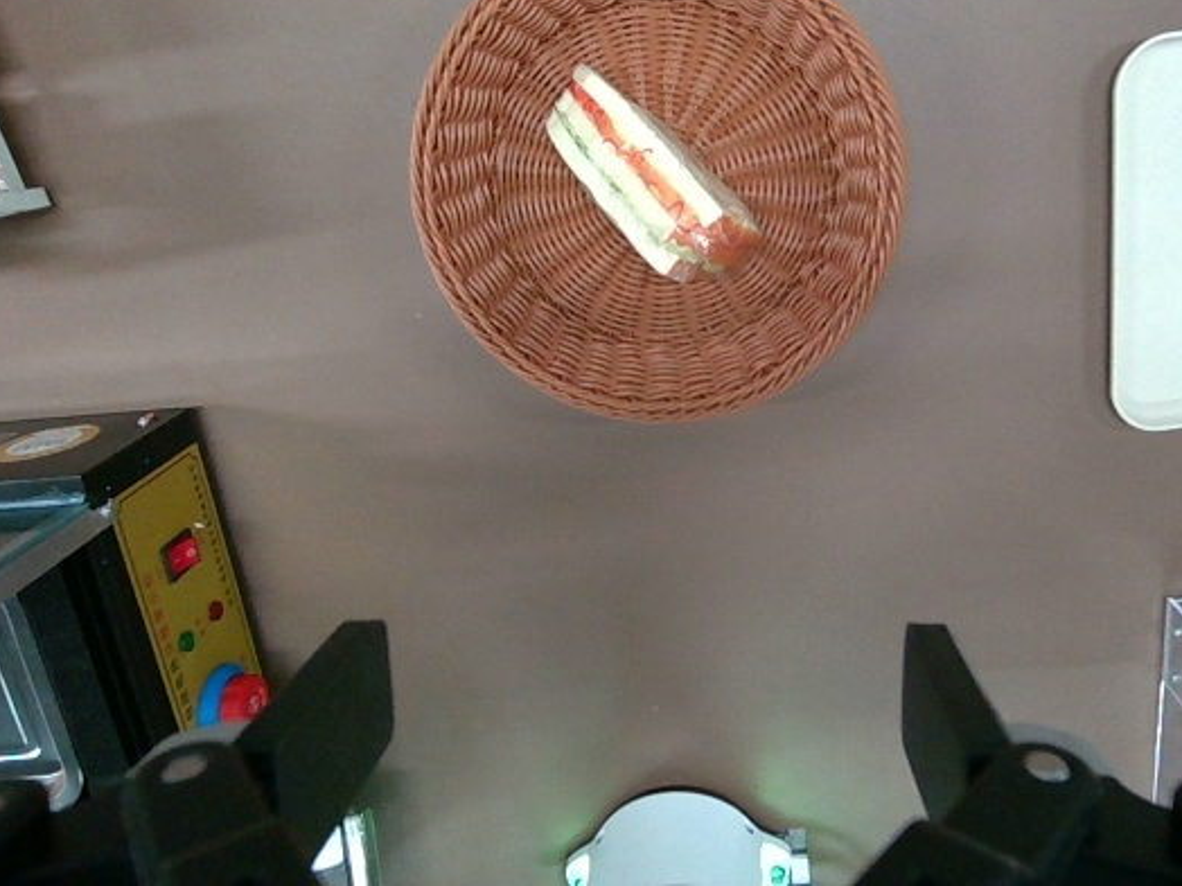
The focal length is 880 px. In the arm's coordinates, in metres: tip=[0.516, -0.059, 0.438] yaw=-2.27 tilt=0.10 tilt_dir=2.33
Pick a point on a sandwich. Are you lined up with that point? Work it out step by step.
Sandwich: pixel (648, 176)
Where the gripper would land: (704, 261)
Gap right in the image ~ -0.027 m
Gap up in the image ~ 0.063 m
Image right, in the arm's axes = (cos(yaw), sin(yaw)) = (cos(-2.27), sin(-2.27)) = (-0.644, -0.765)
Image up, in the arm's axes = (-sin(yaw), cos(yaw)) = (0.765, -0.644)
Move = gap right * image right + gap up * image up = -0.027 * (-0.644, -0.765) + 0.063 * (0.765, -0.644) = (0.066, -0.020) m
Target = tip + move = (0.516, -0.059) + (0.066, -0.020) = (0.582, -0.079) m
Distance to move = sqrt(0.066**2 + (-0.020)**2) = 0.069 m
Lined up (within 0.02 m)? 0.069 >= 0.02, so no
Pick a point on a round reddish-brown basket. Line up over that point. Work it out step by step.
Round reddish-brown basket: pixel (477, 258)
Where the gripper would land: (704, 261)
Gap right in the image ~ -0.142 m
Gap up in the image ~ 0.010 m
Image right, in the arm's axes = (cos(yaw), sin(yaw)) = (cos(-2.27), sin(-2.27)) = (-0.644, -0.765)
Image up, in the arm's axes = (-sin(yaw), cos(yaw)) = (0.765, -0.644)
Move = gap right * image right + gap up * image up = -0.142 * (-0.644, -0.765) + 0.010 * (0.765, -0.644) = (0.099, 0.102) m
Target = tip + move = (0.516, -0.059) + (0.099, 0.102) = (0.615, 0.043) m
Distance to move = sqrt(0.099**2 + 0.102**2) = 0.142 m
Lined up before moving (within 0.02 m)? 0.142 >= 0.02, so no
